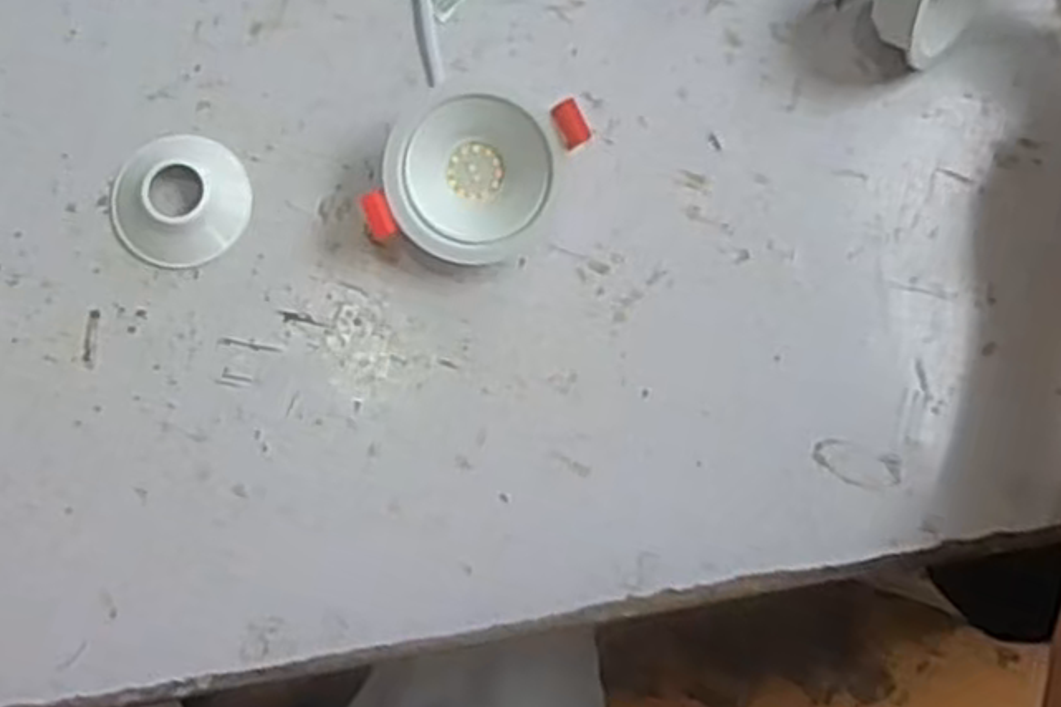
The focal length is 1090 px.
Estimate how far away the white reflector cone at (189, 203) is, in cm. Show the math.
Endpoints: (109, 201), (253, 201)
True size ~ 6.0 cm
Size in the image = 253 - 109 = 144 px
Distance from the camera = focal length * true size / size in the image = 1090 * 6.0 / 144 = 45.4 cm
